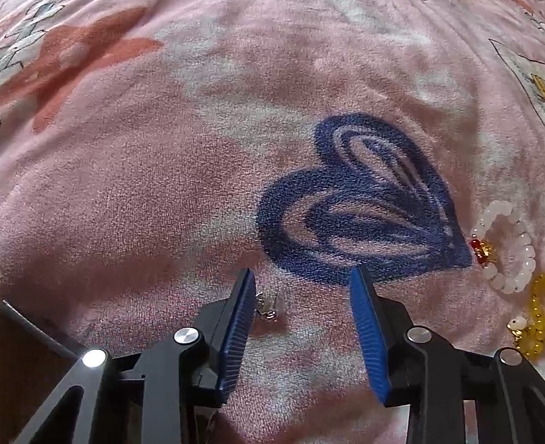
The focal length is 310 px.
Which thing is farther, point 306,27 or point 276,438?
point 306,27

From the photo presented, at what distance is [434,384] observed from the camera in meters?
0.057

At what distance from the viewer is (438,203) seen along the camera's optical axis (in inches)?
6.70

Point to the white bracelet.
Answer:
(506, 255)

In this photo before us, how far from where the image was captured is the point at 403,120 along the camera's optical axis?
18.9 cm

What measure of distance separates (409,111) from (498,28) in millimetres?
347

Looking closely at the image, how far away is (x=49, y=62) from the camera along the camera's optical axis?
191 millimetres

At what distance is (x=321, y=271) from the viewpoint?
0.145 metres

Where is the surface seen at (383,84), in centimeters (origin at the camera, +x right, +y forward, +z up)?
(7.9, 20.1, 10.0)

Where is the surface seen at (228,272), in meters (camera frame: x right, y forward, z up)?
(-0.020, 0.141, -0.023)

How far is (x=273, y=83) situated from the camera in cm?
19.0

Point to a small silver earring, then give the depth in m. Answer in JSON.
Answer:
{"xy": [267, 306], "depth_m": 0.138}

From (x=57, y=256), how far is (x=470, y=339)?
22.1 centimetres

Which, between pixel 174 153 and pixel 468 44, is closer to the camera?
pixel 174 153

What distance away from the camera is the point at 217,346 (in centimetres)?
7.9

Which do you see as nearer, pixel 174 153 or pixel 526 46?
pixel 174 153

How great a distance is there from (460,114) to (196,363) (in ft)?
0.783

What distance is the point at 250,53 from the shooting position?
20.2cm

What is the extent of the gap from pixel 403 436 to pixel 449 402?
0.305ft
